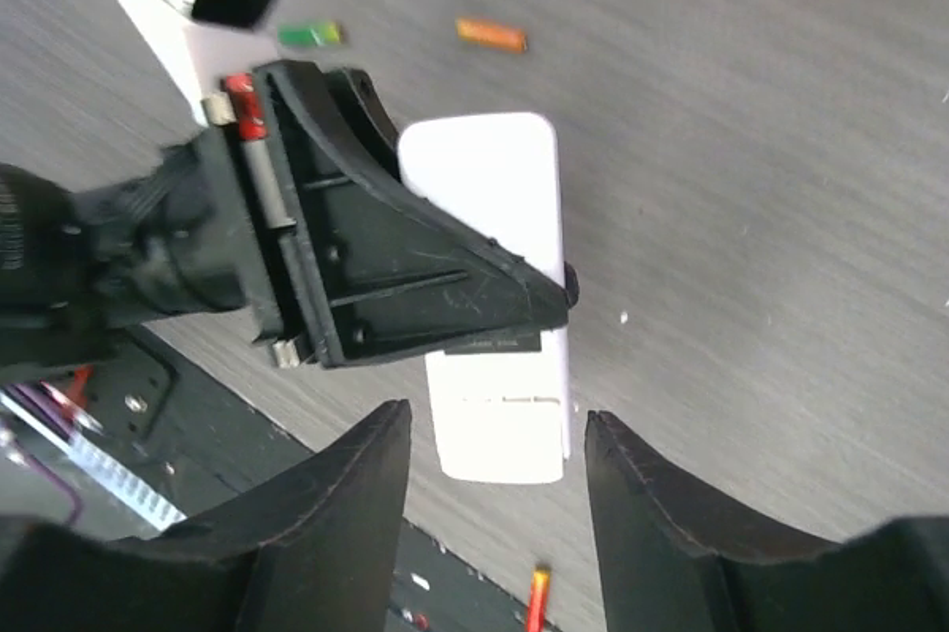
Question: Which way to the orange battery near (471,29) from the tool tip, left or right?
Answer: left

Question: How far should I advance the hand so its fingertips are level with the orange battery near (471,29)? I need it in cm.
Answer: 29.7

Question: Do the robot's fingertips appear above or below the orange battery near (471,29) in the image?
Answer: below

